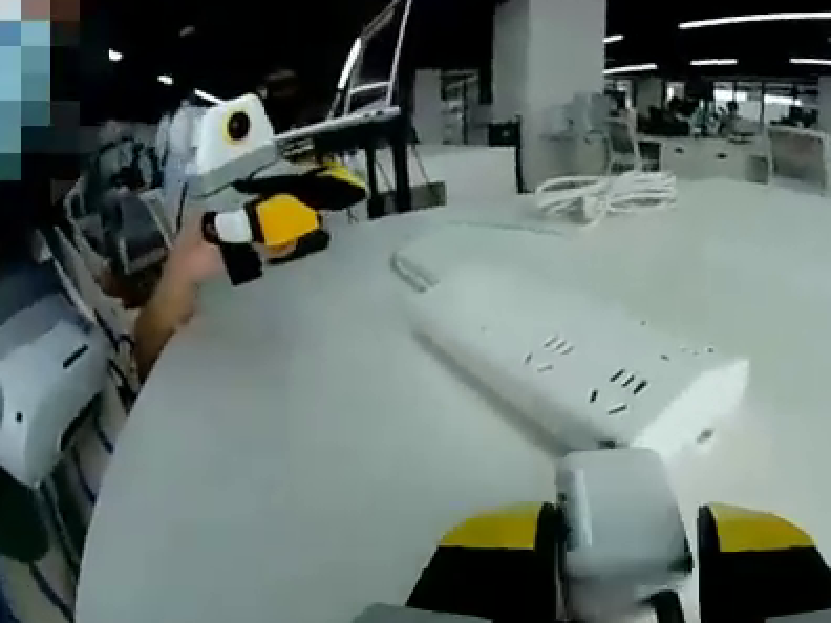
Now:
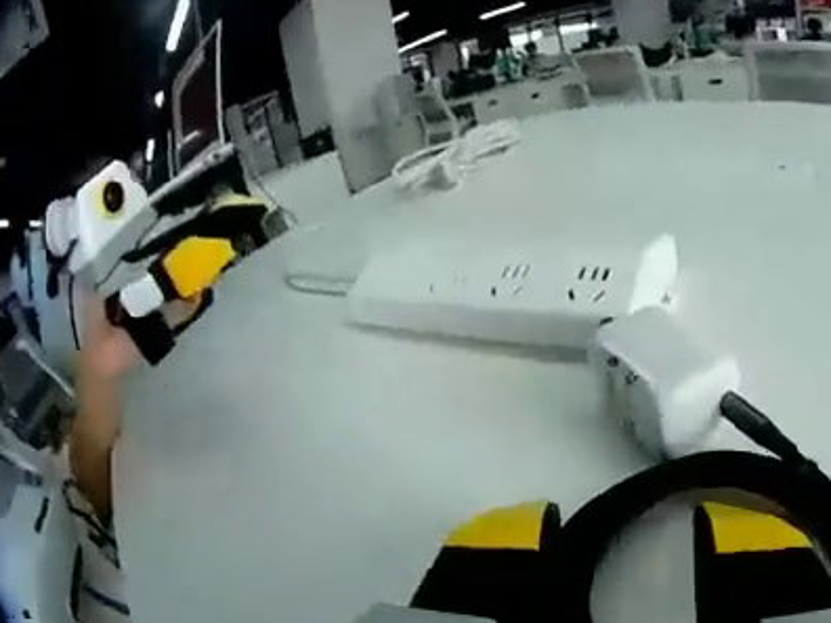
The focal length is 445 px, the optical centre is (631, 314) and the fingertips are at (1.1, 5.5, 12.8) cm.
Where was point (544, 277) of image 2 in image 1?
[578, 365]
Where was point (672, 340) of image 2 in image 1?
[638, 501]
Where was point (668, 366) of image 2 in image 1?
[612, 531]
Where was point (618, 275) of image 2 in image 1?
[652, 392]
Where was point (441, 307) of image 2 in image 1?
[479, 351]
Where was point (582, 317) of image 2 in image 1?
[589, 420]
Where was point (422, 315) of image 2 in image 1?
[463, 350]
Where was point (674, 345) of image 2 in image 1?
[636, 508]
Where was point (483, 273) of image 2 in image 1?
[531, 334]
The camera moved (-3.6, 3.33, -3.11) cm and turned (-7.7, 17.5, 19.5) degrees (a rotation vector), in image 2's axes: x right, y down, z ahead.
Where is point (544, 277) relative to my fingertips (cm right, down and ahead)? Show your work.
In image 1: (578, 365)
Lens distortion: small
Without the rotation = (578, 365) rotated by (7.7, -17.5, -19.5) degrees = (446, 347)
Shift in x = 446 - 544 = -98 px
Pixels from centre = 446 - 631 = -185 px
Depth = (focal length * move right - pixels from centre * move ahead) / shift = (445 * (-3.6) - (-185) * (-3.11)) / (-98) = (-1602 - 575.35) / (-98) = -2177.35 / (-98) = 22.2 cm
Right of the camera = (x - centre x) * depth / focal length = (544 - 631) * 22.2 / 445 = -4.3 cm
Down from the camera = (y - centre y) * depth / focal length = (277 - 314) * 22.2 / 445 = -1.8 cm
From the fingertips = (right, down, depth) - fingertips = (-4.3, -1.8, 22.2) - (1.1, 5.5, 12.8) = (-5.4, -7.3, 9.4) cm
Would closing now pinch that exact spot? no
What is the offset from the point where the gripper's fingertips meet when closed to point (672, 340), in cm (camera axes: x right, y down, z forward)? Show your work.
In image 1: (638, 501)
Lens distortion: small
Without the rotation = (638, 501) rotated by (7.7, -17.5, -19.5) degrees = (556, 448)
Shift in x = 556 - 672 = -116 px
Pixels from centre = 556 - 631 = -75 px
Depth = (focal length * move right - pixels from centre * move ahead) / shift = (445 * (-3.6) - (-75) * (-3.11)) / (-116) = (-1602 - 233.25) / (-116) = -1835.25 / (-116) = 15.8 cm
Right of the camera = (x - centre x) * depth / focal length = (672 - 631) * 15.8 / 445 = 1.5 cm
Down from the camera = (y - centre y) * depth / focal length = (340 - 314) * 15.8 / 445 = 0.9 cm
From the fingertips = (right, down, depth) - fingertips = (1.5, 0.9, 15.8) - (1.1, 5.5, 12.8) = (0.4, -4.6, 3.0) cm
Would closing now pinch that exact spot? no
